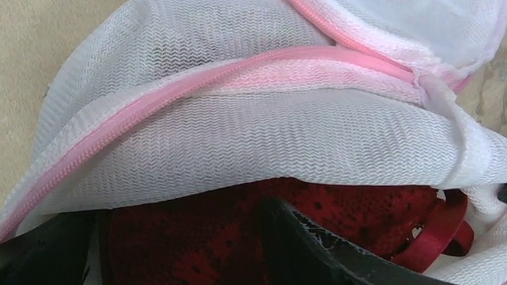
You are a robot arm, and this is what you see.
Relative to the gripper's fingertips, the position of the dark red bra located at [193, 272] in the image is lower.
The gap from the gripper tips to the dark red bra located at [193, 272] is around 26 mm.
